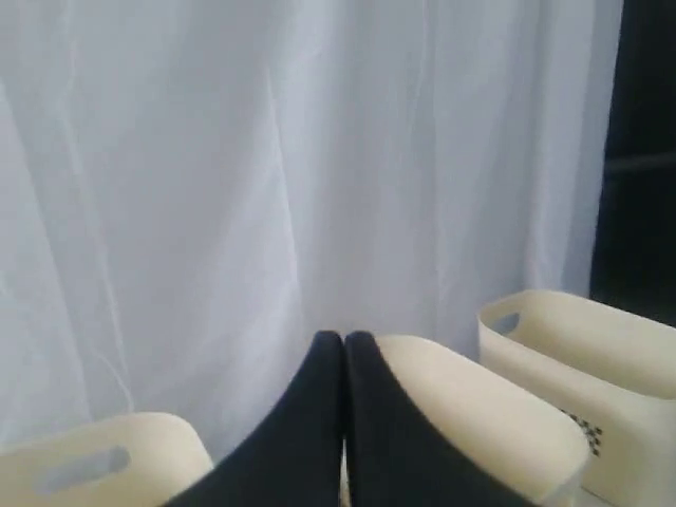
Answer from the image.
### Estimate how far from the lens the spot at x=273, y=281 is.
About 629 mm.

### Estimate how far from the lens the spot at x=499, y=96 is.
About 729 mm.

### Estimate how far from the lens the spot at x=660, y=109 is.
About 887 mm.

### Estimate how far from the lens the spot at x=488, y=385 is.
About 527 mm.

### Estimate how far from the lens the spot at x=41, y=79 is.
About 473 mm.

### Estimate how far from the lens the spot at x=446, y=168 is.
About 712 mm.

